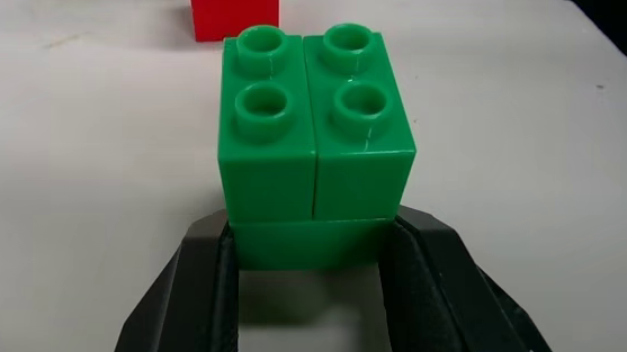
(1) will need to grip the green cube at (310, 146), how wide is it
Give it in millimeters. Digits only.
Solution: 33
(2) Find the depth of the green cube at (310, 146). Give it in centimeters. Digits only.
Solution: 7.4
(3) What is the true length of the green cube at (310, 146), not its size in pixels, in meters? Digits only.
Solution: 0.049
